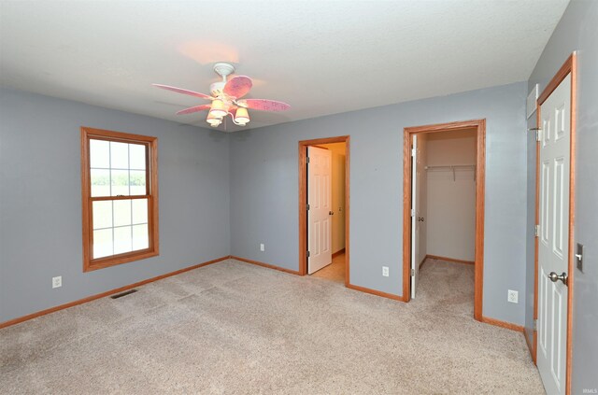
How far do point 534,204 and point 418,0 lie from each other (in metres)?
1.85

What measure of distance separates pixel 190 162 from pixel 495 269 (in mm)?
4314

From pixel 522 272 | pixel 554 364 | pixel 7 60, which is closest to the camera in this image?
pixel 554 364

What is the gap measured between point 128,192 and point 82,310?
1526mm

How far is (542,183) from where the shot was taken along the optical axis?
6.70 ft

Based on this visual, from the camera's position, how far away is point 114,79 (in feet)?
8.46

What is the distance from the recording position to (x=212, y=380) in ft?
6.66

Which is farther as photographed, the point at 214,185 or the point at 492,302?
the point at 214,185

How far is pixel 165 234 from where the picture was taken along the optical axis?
4.23m

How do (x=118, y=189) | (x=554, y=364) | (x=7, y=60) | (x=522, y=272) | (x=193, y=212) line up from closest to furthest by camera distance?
1. (x=554, y=364)
2. (x=7, y=60)
3. (x=522, y=272)
4. (x=118, y=189)
5. (x=193, y=212)

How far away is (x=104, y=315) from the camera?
119 inches

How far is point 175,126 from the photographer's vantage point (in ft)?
14.1

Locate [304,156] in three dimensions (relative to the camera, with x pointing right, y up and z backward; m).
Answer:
(0.08, 0.63, -4.28)

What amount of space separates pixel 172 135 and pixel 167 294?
2.30m

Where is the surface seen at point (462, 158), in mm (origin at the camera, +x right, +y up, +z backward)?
(2944, 709, -5066)

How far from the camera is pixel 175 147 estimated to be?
432cm

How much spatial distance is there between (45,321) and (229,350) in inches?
82.3

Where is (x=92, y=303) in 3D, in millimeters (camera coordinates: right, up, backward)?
(-2461, -1261, -3352)

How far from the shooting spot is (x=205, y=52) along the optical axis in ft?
6.67

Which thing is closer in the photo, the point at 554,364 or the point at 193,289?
the point at 554,364

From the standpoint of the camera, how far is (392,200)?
342 cm

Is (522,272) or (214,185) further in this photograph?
(214,185)

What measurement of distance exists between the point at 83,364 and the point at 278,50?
285 cm
